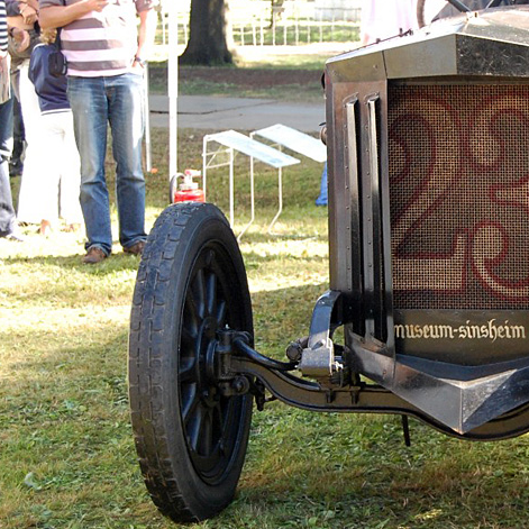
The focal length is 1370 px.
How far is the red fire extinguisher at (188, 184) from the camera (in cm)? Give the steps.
Opposite edges: (170, 190), (204, 190)
True size ≈ 19.8 cm
Size in pixels = 204 - 170 = 34 px
Depth = focal length × true size / size in pixels = 1370 × 19.8 / 34 = 797.8 cm
